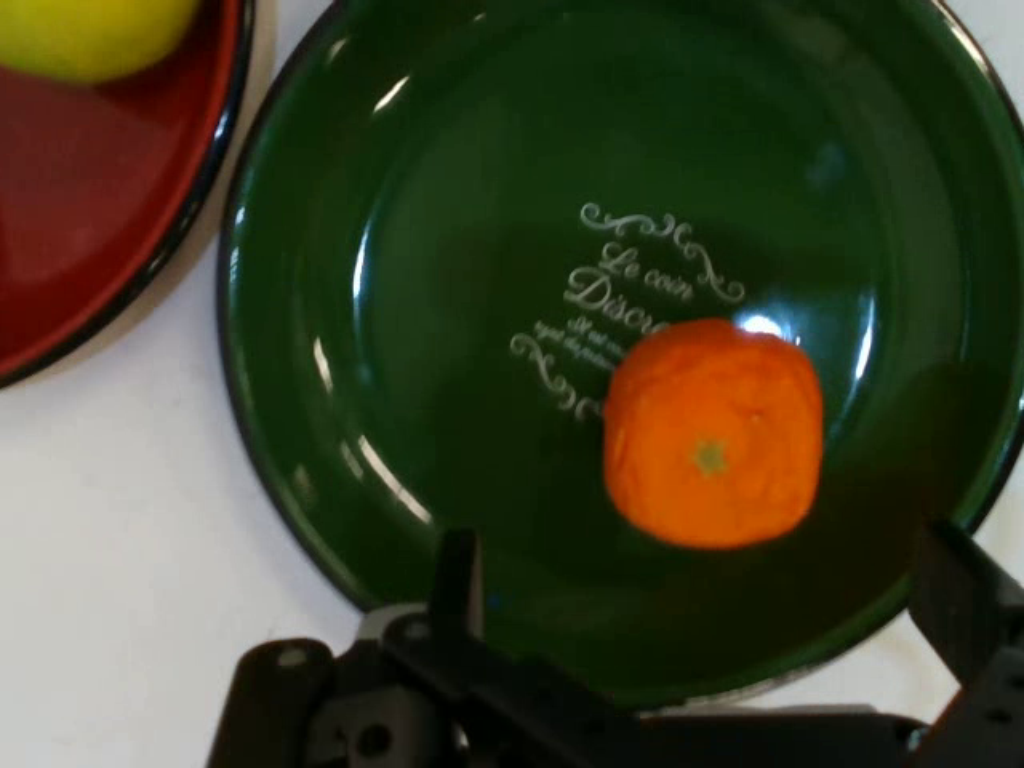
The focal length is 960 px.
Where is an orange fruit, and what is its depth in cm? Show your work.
Location: (711, 432)
Endpoints: (713, 319), (713, 549)
Size in the image = 549 − 319 = 230 px
Physical size ≈ 6.3 cm
Distance from the camera = focal length × physical size / size in the image = 960 × 6.3 / 230 = 26.3 cm
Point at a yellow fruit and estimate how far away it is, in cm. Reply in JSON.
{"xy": [88, 34], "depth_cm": 25.9}
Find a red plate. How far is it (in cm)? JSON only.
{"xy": [95, 208], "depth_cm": 31.5}
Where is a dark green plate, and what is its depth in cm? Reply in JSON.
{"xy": [416, 290], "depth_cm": 30.2}
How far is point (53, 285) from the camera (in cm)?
31.8
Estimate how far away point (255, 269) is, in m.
0.286
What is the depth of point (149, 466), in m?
0.322
